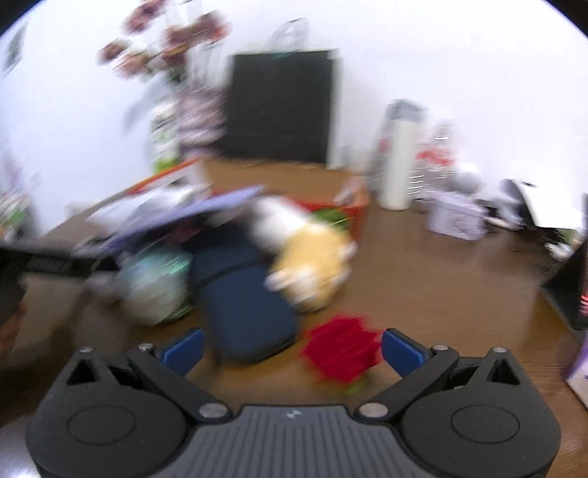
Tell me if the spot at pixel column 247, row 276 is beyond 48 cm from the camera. No.
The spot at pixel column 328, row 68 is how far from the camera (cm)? 44.9 cm.
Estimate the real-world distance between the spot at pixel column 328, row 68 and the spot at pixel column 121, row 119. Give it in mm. 734 mm.
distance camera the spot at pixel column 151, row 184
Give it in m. 0.379 m.
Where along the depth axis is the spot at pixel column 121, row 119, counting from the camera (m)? 0.714 m.
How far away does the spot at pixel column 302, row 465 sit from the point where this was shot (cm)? 4.0 cm.
